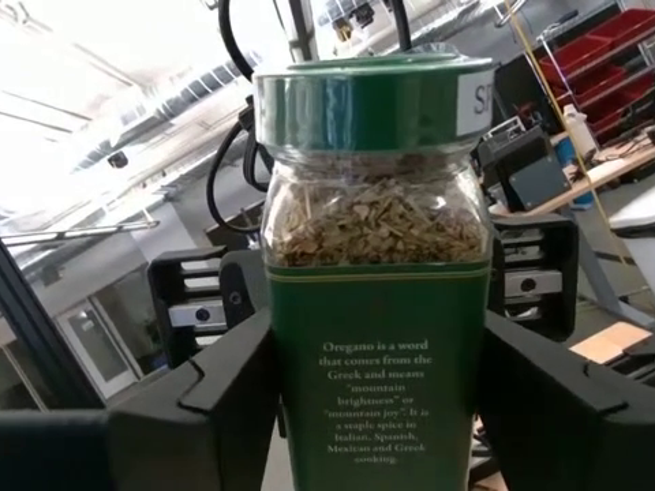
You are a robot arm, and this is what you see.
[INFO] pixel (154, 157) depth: 459 centimetres
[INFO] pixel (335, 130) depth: 7 centimetres
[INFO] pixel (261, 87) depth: 8 centimetres
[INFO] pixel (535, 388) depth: 7 centimetres
